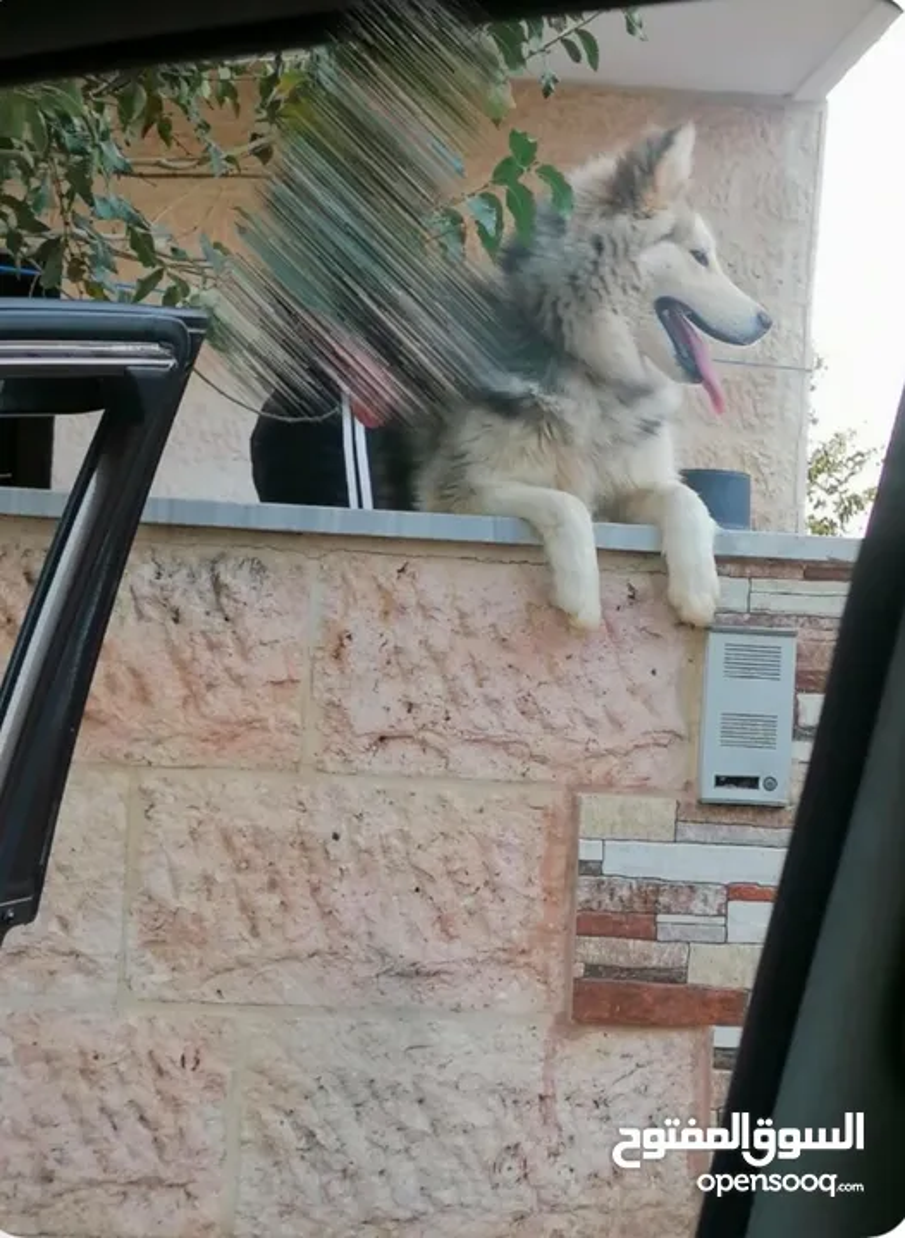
Estimate how far from the lens pixel (x=577, y=291) is. [metres] Number only. -> 2.6
Guess how far the intercom speaker grille at pixel (x=747, y=716) is from the lens. [metres] Number only. -> 2.3
how about pixel (x=264, y=913), is it farther than 1 metre from the camera
Yes or no? -> Yes
Could you estimate how far the stone block at pixel (x=351, y=894) is from the camera? [metres] Number only. -> 2.4
Please compute the straight-line distance between the husky dog at pixel (x=601, y=379) and the intercom speaker grille at pixel (x=747, y=716). [metres] Number only. -> 0.5
